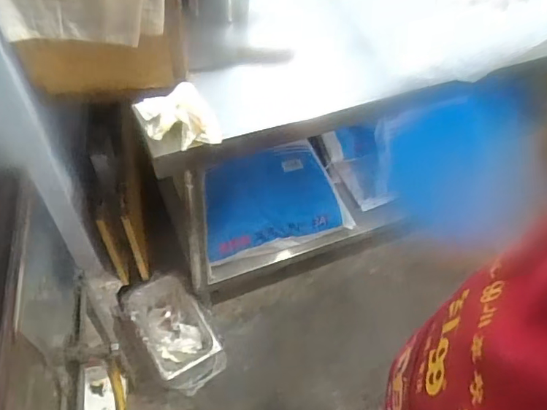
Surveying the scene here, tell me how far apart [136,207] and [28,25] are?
54.3cm

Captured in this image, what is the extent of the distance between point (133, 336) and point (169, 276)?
19.3cm

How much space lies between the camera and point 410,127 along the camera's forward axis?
51.91 inches

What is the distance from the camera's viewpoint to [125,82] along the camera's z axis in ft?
2.673

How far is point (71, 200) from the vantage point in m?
1.035

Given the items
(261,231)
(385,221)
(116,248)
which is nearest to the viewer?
(116,248)

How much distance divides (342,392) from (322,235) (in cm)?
43.7

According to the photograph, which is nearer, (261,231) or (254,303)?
(261,231)

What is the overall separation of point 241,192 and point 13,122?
652 mm

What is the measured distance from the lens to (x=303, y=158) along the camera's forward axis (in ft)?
4.845

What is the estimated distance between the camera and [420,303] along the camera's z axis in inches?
62.82

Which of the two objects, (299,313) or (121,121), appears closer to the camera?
(121,121)

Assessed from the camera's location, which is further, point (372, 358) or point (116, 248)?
point (372, 358)

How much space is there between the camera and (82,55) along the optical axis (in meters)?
0.742

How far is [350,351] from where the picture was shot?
4.826 ft

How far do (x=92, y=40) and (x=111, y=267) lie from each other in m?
0.636

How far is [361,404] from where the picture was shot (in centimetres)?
135.8

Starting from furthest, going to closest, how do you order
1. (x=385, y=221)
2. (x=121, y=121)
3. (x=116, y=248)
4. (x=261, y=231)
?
(x=385, y=221) → (x=261, y=231) → (x=116, y=248) → (x=121, y=121)

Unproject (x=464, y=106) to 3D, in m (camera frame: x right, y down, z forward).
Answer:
(0.493, -0.253, 1.293)

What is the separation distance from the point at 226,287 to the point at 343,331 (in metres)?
0.378

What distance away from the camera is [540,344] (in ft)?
1.028

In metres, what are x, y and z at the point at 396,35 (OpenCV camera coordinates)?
(0.257, -0.353, 1.042)

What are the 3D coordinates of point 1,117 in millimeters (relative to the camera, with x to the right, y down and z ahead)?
(-452, -145, 830)
